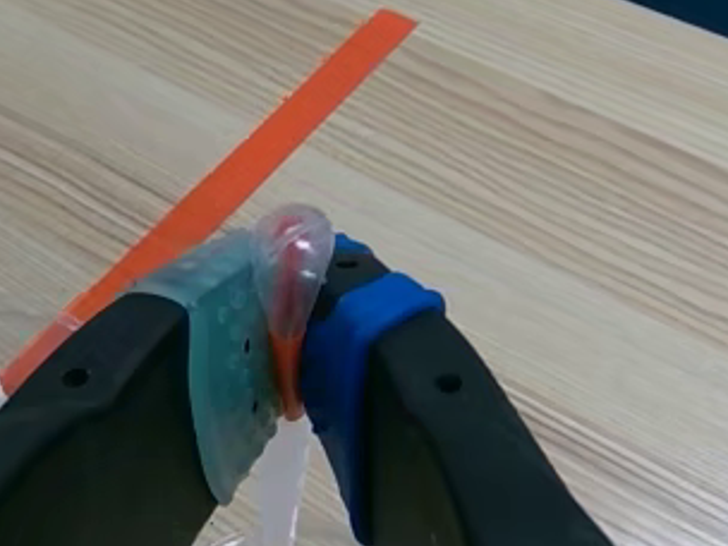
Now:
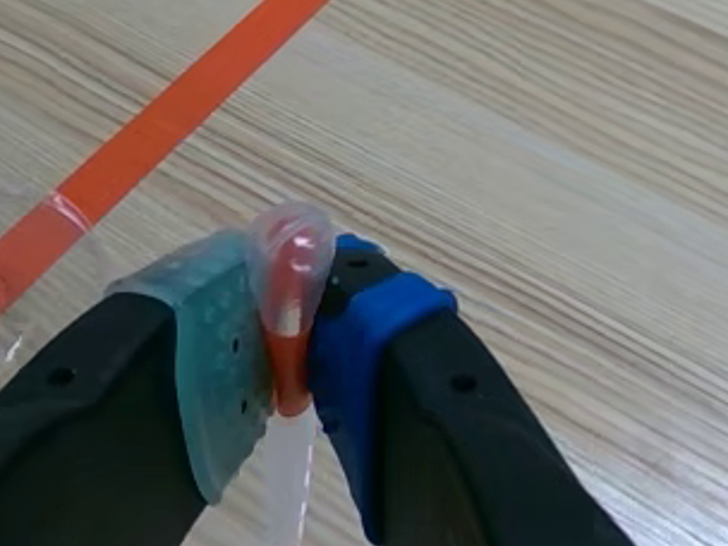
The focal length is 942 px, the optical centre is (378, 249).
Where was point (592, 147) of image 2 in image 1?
[560, 259]
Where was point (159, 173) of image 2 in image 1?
hidden
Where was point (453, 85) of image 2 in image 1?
[433, 203]
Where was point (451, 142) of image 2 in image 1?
[430, 258]
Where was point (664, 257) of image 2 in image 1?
[627, 363]
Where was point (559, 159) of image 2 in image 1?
[530, 271]
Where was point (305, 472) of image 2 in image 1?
out of view
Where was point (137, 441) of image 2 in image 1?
on the gripper
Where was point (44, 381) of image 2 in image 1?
on the gripper
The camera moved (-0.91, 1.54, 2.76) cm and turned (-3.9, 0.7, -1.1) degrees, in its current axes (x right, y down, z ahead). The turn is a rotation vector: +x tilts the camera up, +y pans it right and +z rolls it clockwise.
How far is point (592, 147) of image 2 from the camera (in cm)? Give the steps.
Match in image 1: (560, 259)
Lens distortion: small
Without the rotation = (560, 259) rotated by (3.9, -0.7, 1.1) degrees = (549, 198)
Parallax in y = 198 - 147 = 51 px
Pixels from centre = 198 - 249 = -51 px
Depth = (focal length × move down - pixels from centre × move ahead) / parallax = (942 × 1.54 - (-51) × 2.76) / 51 = (1450.68 - (-140.76)) / 51 = 1591.44 / 51 = 31.2 cm
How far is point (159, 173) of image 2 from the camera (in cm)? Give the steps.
Match in image 1: hidden, so can't triangulate
Estimated depth ≈ 29.9 cm
